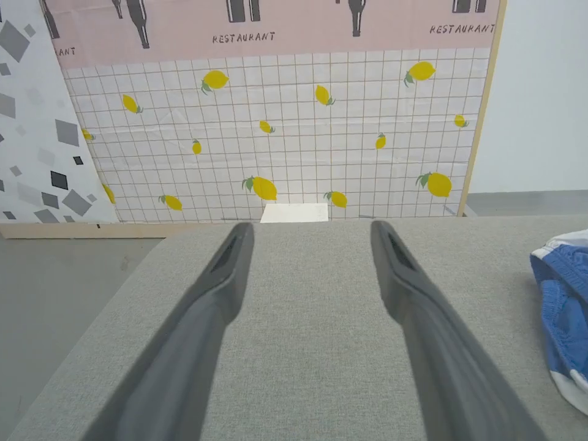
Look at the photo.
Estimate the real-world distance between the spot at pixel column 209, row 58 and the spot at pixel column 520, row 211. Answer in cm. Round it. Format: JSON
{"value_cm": 122}
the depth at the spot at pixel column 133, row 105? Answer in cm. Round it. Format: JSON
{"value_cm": 90}
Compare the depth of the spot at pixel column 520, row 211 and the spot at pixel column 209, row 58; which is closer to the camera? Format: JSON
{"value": "spot at pixel column 209, row 58"}
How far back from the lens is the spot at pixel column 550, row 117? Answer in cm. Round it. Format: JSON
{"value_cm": 101}
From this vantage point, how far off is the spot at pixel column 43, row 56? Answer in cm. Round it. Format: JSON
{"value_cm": 84}
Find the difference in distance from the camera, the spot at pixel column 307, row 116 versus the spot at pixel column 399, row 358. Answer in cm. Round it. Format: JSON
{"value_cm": 60}
